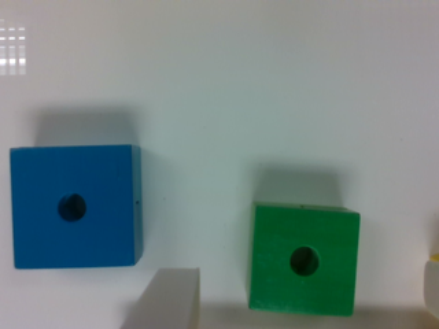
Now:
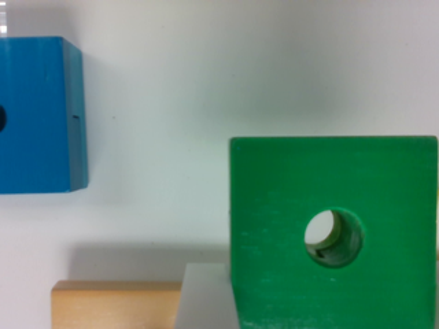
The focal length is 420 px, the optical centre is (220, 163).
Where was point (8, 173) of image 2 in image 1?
[86, 250]
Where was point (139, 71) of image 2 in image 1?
[185, 162]
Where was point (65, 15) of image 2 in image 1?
[128, 119]
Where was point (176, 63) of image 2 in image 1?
[215, 156]
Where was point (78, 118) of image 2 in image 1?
[138, 202]
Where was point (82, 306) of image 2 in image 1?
out of view
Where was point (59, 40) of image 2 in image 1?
[129, 147]
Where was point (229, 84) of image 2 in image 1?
[258, 172]
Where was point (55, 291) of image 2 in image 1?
out of view
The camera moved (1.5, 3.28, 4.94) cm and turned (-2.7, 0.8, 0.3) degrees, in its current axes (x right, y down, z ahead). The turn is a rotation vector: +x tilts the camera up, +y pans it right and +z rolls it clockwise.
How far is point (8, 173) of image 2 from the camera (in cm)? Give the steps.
Same point in image 1: (86, 250)
Lens distortion: small
Corrected for the turn = (86, 250) rotated by (2.7, -0.8, -0.3) degrees = (81, 231)
Parallax in x = 81 - 8 = 73 px
Pixels from centre = 81 - 220 = -139 px
Depth = (focal length * move right - pixels from centre * move ahead) / parallax = (420 * 1.5 - (-139) * 4.94) / 73 = (630 - (-686.66)) / 73 = 1316.66 / 73 = 18.0 cm
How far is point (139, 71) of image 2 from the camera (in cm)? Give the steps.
Same point in image 1: (185, 162)
Lens distortion: small
Corrected for the turn = (185, 162) rotated by (2.7, -0.8, -0.3) degrees = (179, 142)
Parallax in y = 142 - 71 = 71 px
Pixels from centre = 142 - 163 = -21 px
Depth = (focal length * move down - pixels from centre * move ahead) / parallax = (420 * 3.28 - (-21) * 4.94) / 71 = (1377.6 - (-103.74)) / 71 = 1481.34 / 71 = 20.9 cm
